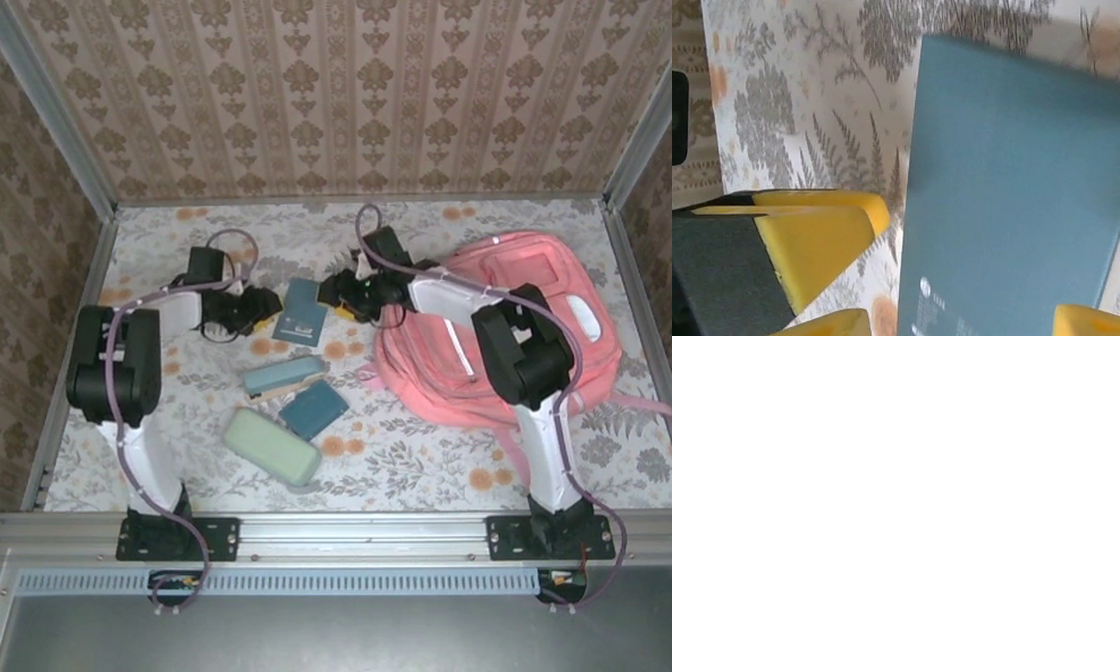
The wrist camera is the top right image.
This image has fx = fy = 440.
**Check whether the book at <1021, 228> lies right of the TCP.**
Yep

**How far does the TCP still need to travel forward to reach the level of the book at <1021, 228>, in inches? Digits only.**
1.8

